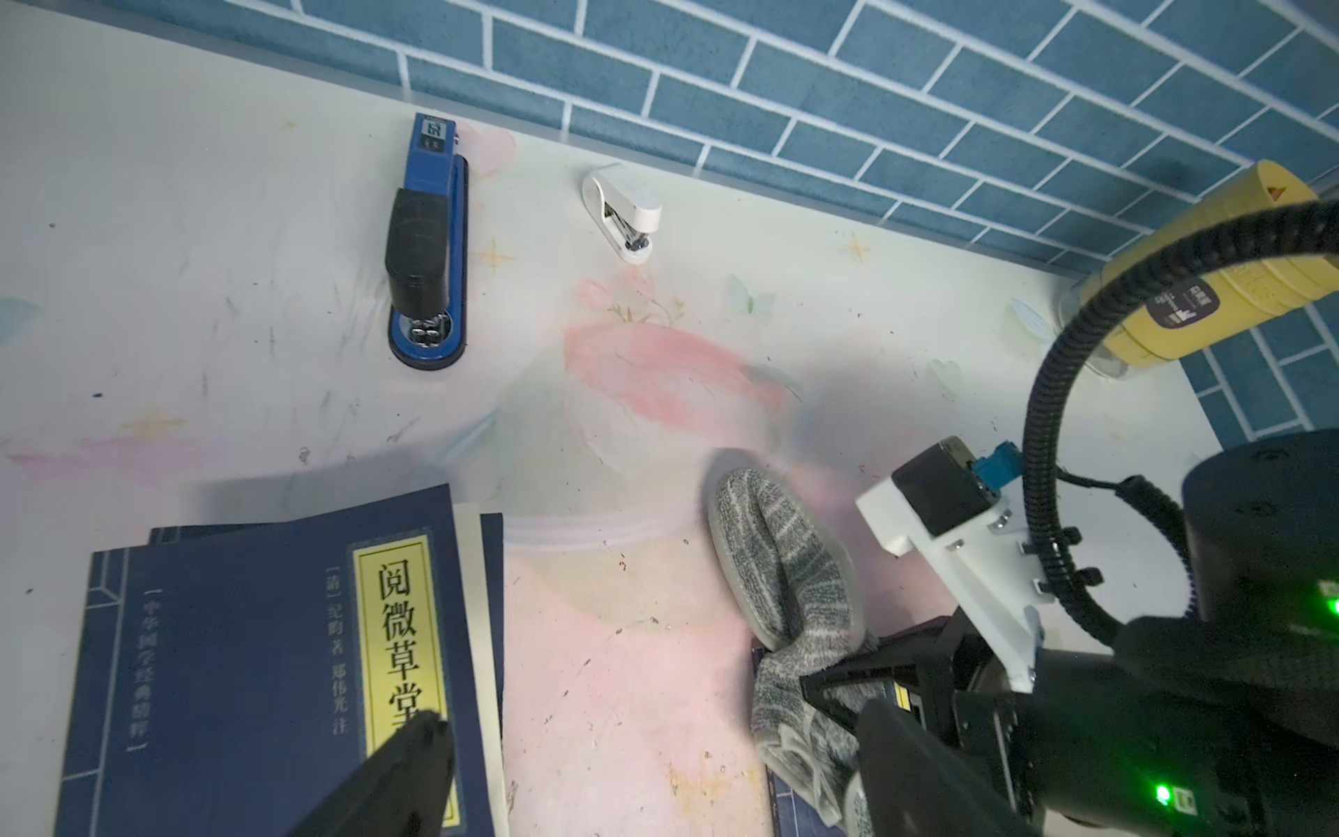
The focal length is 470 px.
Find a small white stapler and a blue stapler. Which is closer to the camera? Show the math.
Small white stapler: at (621, 201), depth ≈ 31.9 cm
Blue stapler: at (429, 216), depth ≈ 24.2 cm
Comparison: 24.2 < 31.9
Closer: blue stapler
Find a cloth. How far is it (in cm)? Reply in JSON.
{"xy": [788, 568], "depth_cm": 27.2}
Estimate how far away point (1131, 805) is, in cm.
14.2
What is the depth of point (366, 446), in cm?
24.9
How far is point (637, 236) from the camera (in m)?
0.331
